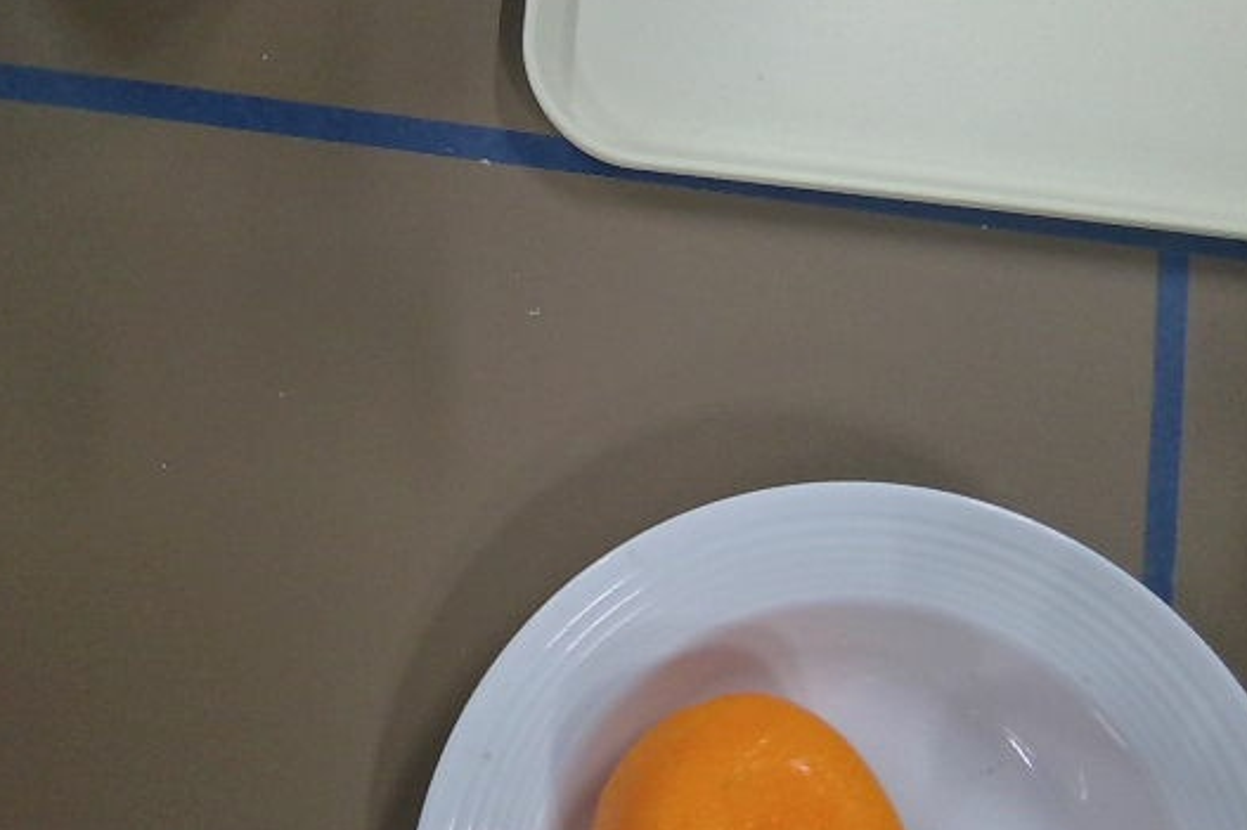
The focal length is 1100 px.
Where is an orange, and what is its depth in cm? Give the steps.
Pixel: (741, 819)
Edges: (597, 812), (895, 812)
Apparent span = 895 - 597 = 298 px
Real span ~ 7.3 cm
Distance = focal length * real span / apparent span = 1100 * 7.3 / 298 = 26.9 cm
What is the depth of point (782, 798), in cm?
25.7
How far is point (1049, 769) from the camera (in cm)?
30.8
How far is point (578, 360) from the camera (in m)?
0.314
